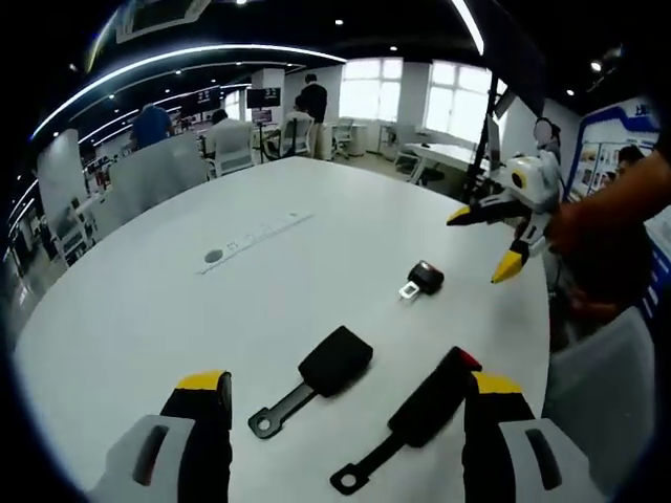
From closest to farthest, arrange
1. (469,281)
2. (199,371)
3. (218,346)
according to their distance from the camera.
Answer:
(199,371) < (218,346) < (469,281)

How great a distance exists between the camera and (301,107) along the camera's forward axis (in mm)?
2528

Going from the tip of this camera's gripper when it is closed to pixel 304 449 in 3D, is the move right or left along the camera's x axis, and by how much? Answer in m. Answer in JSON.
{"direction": "left", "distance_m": 0.044}

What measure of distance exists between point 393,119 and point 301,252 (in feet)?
15.536

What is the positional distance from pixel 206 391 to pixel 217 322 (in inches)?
9.36

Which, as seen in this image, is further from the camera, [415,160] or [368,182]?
[415,160]

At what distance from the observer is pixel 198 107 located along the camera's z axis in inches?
80.66

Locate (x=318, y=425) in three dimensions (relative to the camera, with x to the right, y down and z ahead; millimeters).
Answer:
(-28, 161, 184)

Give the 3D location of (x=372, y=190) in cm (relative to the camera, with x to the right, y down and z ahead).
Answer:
(8.7, -25.0, 67.6)

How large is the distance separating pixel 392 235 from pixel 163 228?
624 millimetres

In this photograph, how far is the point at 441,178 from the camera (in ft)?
7.328

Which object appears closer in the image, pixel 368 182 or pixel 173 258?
pixel 173 258

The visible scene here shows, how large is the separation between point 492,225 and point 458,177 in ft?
7.093

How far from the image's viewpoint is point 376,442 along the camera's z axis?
171 millimetres

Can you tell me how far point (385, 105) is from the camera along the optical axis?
374.5 cm

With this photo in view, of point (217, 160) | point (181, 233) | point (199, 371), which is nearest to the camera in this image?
point (199, 371)

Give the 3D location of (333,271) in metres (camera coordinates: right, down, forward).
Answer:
(-0.019, 0.006, 0.366)

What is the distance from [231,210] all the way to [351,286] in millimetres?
427

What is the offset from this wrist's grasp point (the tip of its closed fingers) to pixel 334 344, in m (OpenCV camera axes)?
(-0.015, 0.024, 0.117)

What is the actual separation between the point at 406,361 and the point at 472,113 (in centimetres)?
457.5

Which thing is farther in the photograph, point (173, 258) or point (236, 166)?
point (236, 166)

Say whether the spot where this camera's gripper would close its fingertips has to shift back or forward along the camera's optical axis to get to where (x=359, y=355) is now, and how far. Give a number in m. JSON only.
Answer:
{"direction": "forward", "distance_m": 0.108}

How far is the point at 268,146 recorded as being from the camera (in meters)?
2.779

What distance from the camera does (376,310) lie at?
30.8 cm

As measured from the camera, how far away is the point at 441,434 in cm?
17.4

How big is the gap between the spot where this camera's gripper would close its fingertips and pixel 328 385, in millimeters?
108

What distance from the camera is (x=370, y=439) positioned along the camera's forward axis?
17.5cm
